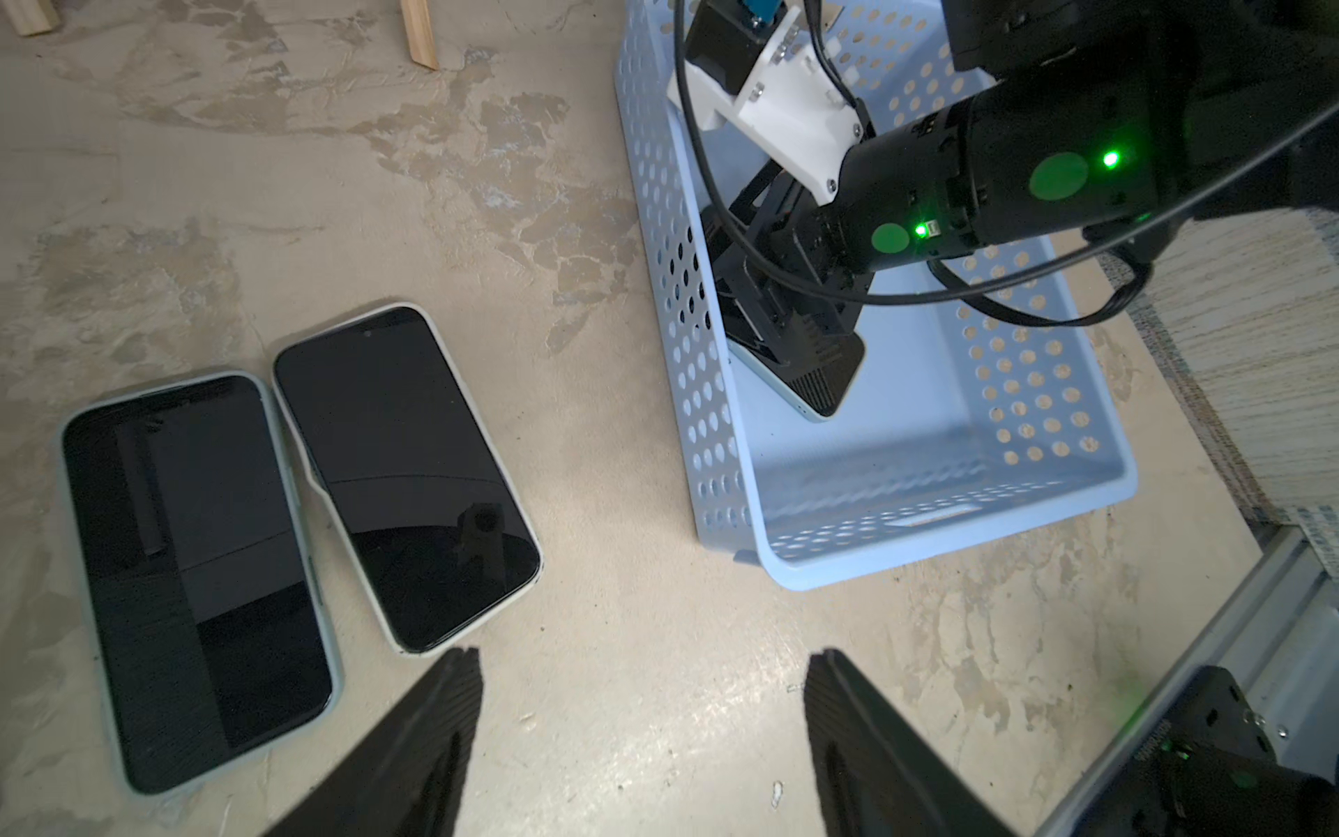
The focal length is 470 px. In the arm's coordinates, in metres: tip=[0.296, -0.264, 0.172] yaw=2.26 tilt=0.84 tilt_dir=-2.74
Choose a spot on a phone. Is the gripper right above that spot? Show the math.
Phone: pixel (406, 472)
Where the gripper would land: (558, 615)
Offset right in the image ≈ -0.074 m
Offset up in the image ≈ 0.061 m
Image right, in the arm's axes = (cos(yaw), sin(yaw)) = (cos(2.26), sin(2.26)) = (-0.636, 0.772)
Image up, in the arm's axes = (-sin(yaw), cos(yaw)) = (-0.772, -0.636)
Move = offset right · image right + offset up · image up = -0.074 · (-0.636, 0.772) + 0.061 · (-0.772, -0.636) = (0.000, -0.096) m
Target = tip + move = (0.296, -0.264) + (0.000, -0.096) = (0.296, -0.360) m
Distance to move = √(0.000² + (-0.096)²) = 0.096 m
Lined up (within 0.02 m)? 0.096 ≥ 0.02, so no
